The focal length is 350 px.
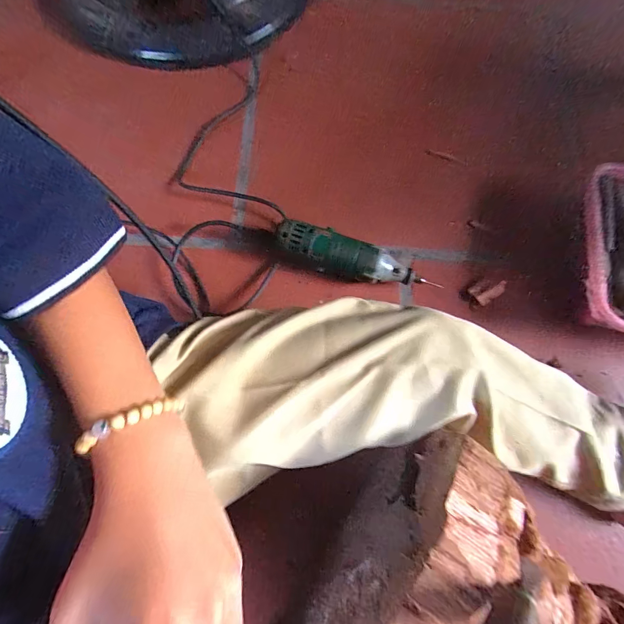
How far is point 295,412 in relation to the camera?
30.2 centimetres

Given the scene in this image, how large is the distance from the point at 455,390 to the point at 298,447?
14.6 cm

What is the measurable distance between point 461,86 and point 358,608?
59.8cm

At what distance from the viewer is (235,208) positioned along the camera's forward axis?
0.55 meters

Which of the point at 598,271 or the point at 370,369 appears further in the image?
the point at 598,271

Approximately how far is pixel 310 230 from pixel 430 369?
0.26 meters

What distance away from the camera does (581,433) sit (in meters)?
0.37

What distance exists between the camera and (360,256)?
471 millimetres

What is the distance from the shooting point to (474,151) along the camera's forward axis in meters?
0.60

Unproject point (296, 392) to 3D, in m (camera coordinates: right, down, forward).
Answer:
(-0.013, 0.067, 0.293)

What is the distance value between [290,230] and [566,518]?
19.85 inches

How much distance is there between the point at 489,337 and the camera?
33.7 cm

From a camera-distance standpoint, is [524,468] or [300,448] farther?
[524,468]

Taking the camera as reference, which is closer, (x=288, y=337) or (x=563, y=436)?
(x=288, y=337)

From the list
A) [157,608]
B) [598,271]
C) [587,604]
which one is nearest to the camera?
[157,608]

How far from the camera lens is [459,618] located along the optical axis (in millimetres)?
224

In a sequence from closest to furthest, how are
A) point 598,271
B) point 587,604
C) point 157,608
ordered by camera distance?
point 157,608 → point 587,604 → point 598,271

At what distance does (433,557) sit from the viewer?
0.23m

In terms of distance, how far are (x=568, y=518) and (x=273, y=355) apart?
43.7 centimetres

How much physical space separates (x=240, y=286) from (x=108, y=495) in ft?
1.33

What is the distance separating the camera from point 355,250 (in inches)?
18.51

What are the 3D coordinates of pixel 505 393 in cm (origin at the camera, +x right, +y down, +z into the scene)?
(19.0, 8.0, 34.7)

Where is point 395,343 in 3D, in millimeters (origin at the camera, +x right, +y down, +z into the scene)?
(72, 27, 304)
